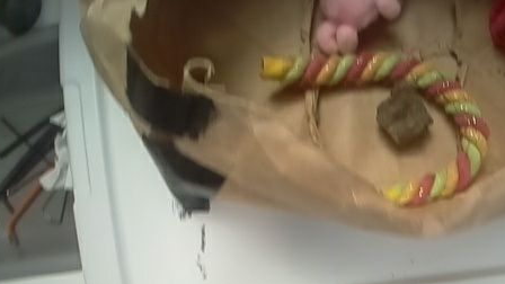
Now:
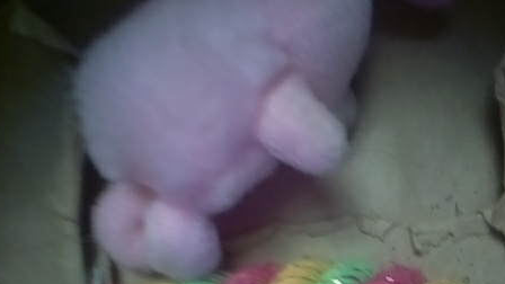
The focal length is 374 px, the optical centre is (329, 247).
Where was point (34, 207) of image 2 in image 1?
[290, 31]
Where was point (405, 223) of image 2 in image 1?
[418, 48]
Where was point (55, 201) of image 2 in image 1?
[298, 29]
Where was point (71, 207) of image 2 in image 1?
[304, 31]
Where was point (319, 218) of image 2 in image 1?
[387, 43]
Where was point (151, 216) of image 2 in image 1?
[339, 31]
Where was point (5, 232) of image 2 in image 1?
[278, 39]
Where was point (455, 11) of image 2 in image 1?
out of view
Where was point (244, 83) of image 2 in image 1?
out of view
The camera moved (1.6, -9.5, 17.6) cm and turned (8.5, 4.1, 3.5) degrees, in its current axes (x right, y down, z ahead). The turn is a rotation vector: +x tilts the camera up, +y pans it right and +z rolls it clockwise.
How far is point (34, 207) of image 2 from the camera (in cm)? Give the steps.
In image 1: (290, 31)
Lens distortion: too large to triangulate
Depth by eye ≈ 8.1 cm
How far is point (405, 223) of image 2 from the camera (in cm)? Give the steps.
In image 1: (418, 48)
Lens distortion: too large to triangulate
Depth by eye ≈ 9.4 cm
